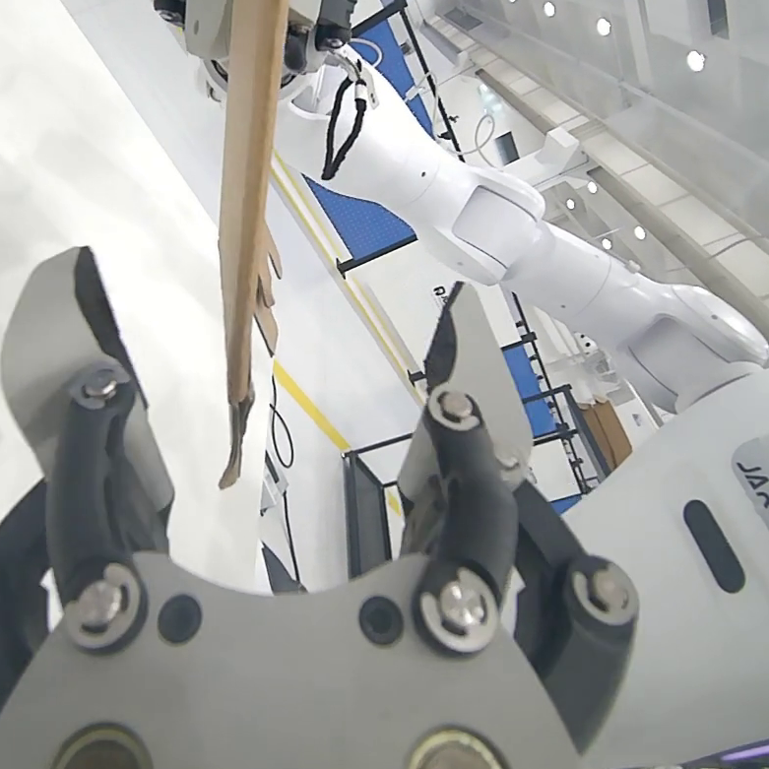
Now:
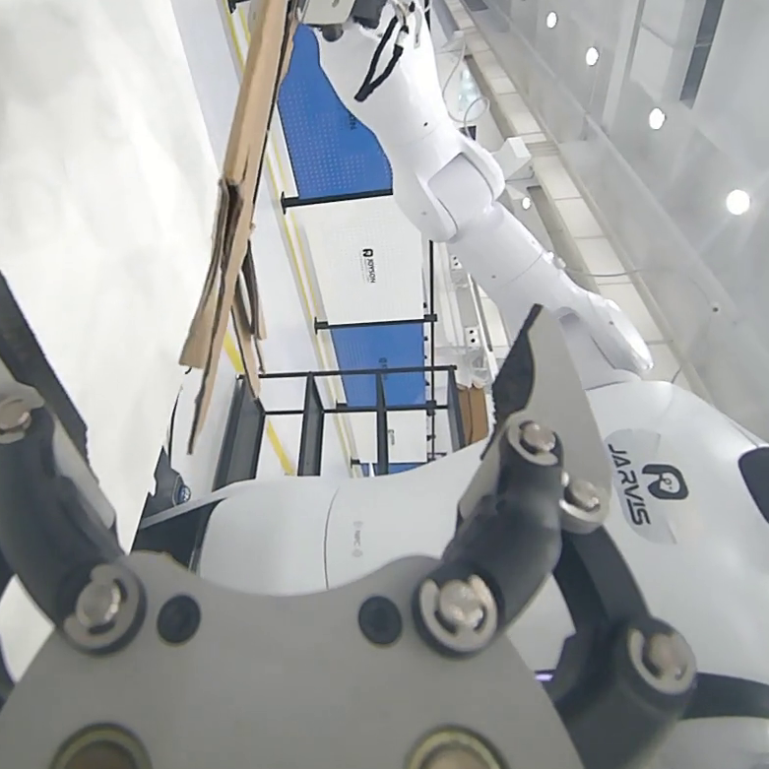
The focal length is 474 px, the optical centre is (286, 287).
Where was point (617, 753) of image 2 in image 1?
on the gripper
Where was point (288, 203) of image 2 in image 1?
[345, 267]
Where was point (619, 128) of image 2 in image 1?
[661, 83]
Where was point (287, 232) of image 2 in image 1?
[352, 295]
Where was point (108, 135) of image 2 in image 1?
[127, 286]
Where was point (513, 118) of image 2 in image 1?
[546, 112]
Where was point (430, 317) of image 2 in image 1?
[528, 337]
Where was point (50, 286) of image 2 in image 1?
hidden
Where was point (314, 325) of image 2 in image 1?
[409, 378]
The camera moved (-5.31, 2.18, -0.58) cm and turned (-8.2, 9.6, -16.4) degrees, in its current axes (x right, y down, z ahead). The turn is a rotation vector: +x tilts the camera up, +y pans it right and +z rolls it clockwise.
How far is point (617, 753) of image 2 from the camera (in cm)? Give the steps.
Same point in image 1: it moves with the camera, so can't triangulate
Depth by eye ≈ 5.0 cm
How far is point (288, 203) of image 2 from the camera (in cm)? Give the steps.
Same point in image 1: (345, 267)
Lens distortion: small
Corrected for the turn = (345, 267) rotated by (8.2, -9.6, 16.4) degrees = (279, 206)
Parallax in x = 279 - 288 = -9 px, too small to triangulate
Depth by eye ≈ 360.3 cm
